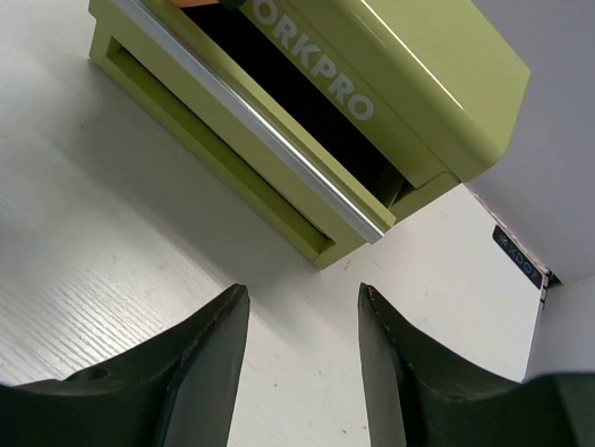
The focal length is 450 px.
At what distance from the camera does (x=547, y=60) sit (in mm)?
506

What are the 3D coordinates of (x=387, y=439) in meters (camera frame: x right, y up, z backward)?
(0.018, -0.044, -0.088)

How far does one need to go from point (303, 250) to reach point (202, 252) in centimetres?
9.6

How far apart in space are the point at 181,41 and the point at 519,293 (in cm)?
52.6

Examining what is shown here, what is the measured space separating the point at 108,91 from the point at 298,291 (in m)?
0.237

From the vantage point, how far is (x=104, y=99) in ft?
1.262

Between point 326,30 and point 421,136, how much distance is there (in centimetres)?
8.8

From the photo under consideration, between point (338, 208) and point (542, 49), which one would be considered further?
point (542, 49)

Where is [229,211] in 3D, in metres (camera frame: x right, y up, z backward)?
(-0.060, 0.010, -0.400)

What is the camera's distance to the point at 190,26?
26.9cm

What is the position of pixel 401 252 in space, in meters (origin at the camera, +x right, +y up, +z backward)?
(0.118, -0.033, -0.494)

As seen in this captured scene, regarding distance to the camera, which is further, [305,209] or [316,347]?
[316,347]

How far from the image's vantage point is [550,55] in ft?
1.642

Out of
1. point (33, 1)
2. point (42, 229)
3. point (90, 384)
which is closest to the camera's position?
point (90, 384)

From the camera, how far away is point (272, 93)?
12.85 inches

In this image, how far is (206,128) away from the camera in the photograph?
0.398m

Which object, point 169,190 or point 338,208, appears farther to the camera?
point 169,190

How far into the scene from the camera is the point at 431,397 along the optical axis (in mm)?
60

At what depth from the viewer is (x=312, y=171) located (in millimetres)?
281

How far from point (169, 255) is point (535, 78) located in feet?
1.530

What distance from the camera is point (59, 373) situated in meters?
0.282

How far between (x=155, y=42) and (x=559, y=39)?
439 mm

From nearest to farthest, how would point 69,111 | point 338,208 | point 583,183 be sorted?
1. point 338,208
2. point 69,111
3. point 583,183
